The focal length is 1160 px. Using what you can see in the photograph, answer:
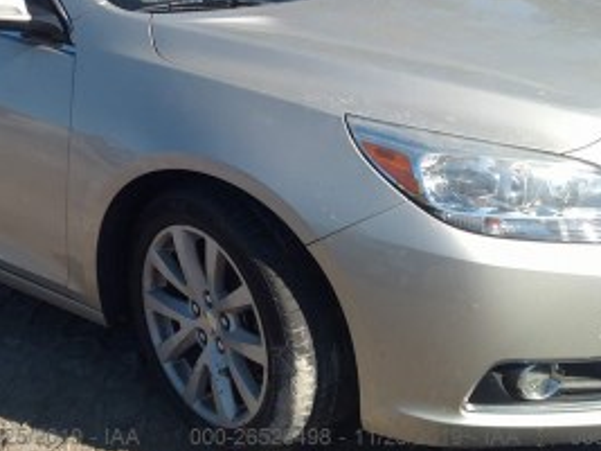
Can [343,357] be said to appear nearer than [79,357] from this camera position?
Yes

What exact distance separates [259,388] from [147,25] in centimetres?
105

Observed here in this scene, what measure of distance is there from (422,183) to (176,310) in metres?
0.86

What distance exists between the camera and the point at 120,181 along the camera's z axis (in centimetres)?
315

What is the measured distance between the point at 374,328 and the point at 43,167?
1140 mm

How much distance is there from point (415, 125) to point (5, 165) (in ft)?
4.35

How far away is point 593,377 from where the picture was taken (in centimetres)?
285

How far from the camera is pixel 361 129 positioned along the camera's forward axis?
281 centimetres

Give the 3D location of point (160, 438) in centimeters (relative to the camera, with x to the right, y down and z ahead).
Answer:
(-41, 62, 340)

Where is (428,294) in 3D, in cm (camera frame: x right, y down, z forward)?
(29, 15, 270)

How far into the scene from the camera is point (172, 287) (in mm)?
3240

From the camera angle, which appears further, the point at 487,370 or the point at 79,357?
the point at 79,357

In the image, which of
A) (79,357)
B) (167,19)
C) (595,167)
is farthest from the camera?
(79,357)

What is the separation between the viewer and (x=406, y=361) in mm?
2788

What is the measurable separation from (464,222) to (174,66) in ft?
3.01

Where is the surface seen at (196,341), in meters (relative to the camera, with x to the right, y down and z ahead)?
(-0.29, 0.32, 3.23)

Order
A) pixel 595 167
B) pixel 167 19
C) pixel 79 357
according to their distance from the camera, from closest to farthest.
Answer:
1. pixel 595 167
2. pixel 167 19
3. pixel 79 357

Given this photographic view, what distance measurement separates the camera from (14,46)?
11.2 feet

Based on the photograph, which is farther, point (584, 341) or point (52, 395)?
point (52, 395)

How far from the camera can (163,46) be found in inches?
125

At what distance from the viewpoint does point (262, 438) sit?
3084mm

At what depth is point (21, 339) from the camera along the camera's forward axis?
13.1ft

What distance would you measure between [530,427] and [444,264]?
0.46 metres
